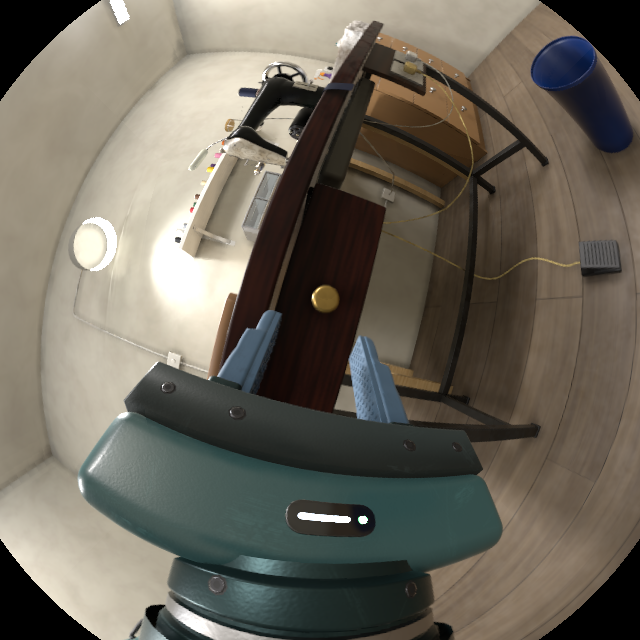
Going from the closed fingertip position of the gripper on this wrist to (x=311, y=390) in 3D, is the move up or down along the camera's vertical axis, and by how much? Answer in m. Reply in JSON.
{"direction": "down", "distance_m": 0.062}

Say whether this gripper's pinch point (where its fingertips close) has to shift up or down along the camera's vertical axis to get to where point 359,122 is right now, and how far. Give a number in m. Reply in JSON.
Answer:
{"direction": "up", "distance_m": 0.400}

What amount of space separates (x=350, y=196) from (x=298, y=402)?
23.3 cm

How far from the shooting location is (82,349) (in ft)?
2.944

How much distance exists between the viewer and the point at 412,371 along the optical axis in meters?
1.137

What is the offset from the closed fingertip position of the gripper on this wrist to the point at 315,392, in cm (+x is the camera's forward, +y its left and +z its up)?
(8.2, 0.3, -6.4)

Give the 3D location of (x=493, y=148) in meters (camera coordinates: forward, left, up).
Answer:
(0.721, -0.882, 0.872)

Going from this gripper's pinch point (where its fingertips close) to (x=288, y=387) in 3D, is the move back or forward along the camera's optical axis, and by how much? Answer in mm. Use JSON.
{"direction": "forward", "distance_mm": 78}

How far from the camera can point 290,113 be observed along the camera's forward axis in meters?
1.077

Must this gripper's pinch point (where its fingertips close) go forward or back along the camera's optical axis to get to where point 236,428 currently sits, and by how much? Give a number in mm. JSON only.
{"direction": "back", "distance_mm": 102}

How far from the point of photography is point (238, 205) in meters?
1.050

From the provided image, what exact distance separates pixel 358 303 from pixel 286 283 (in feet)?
0.252

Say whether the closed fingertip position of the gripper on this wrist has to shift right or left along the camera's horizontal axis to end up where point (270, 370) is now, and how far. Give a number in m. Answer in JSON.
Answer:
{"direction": "left", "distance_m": 0.048}

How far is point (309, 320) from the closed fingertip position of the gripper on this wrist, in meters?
0.082

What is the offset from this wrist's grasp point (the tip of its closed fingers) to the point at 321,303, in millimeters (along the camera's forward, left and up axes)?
(60, -3, 26)

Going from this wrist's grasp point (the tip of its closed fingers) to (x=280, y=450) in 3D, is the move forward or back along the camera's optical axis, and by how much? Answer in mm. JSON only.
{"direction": "back", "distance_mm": 104}

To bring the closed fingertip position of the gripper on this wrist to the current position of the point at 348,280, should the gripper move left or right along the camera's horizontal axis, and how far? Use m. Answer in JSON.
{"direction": "right", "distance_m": 0.031}

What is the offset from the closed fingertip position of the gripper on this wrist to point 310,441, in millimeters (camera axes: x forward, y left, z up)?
(-99, 0, -20)

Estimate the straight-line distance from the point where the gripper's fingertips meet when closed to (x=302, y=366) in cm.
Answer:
8.9

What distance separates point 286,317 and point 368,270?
99 millimetres
